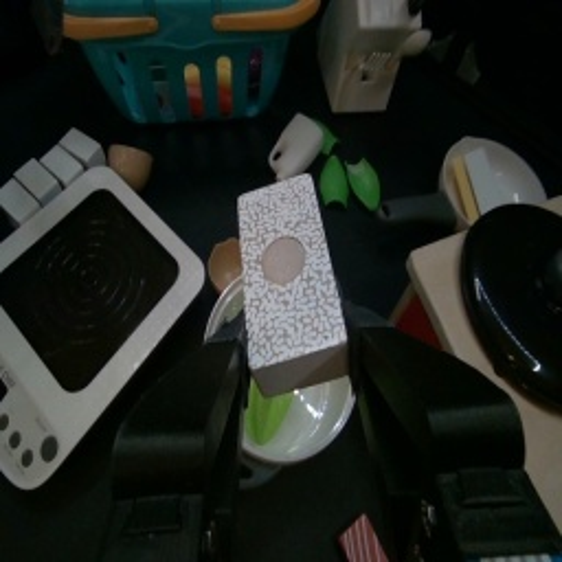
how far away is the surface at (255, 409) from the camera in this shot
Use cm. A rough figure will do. 25 cm
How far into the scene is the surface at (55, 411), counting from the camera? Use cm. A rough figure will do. 24 cm
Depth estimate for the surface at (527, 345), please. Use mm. 196 mm
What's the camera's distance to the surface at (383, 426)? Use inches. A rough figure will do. 4 in
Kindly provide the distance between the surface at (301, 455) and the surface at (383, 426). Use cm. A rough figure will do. 13 cm
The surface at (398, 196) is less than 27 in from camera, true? yes
